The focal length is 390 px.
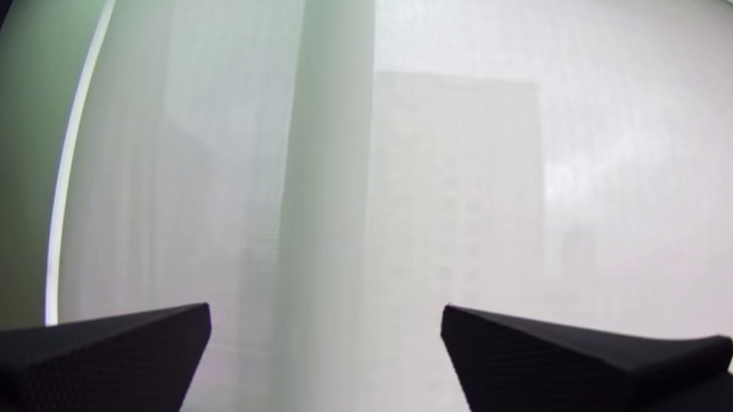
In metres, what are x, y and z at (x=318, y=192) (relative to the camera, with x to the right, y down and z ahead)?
(-0.075, -0.021, 0.609)

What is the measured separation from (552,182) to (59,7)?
1.23 m

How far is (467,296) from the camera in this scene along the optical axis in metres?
0.58

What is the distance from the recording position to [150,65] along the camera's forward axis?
2.159ft

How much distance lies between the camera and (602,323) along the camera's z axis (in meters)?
0.56

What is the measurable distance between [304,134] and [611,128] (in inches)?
21.41

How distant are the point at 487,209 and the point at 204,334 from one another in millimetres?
549

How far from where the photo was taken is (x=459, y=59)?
0.63 meters

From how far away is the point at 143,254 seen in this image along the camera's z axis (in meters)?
0.60

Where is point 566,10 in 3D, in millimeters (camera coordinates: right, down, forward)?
(402, -381, 632)

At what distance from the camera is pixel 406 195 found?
60.2 centimetres

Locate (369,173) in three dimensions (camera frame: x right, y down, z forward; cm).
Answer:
(0.5, -5.0, 61.0)

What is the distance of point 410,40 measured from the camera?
2.083 ft

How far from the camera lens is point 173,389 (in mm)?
78

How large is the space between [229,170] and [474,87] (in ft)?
1.41

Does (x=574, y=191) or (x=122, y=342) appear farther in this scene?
(x=574, y=191)

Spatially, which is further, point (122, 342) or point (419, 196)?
point (419, 196)

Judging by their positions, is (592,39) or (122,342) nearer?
(122,342)

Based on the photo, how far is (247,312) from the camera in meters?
0.59

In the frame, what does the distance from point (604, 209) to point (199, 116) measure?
71.9 centimetres

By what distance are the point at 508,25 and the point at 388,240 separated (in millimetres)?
446
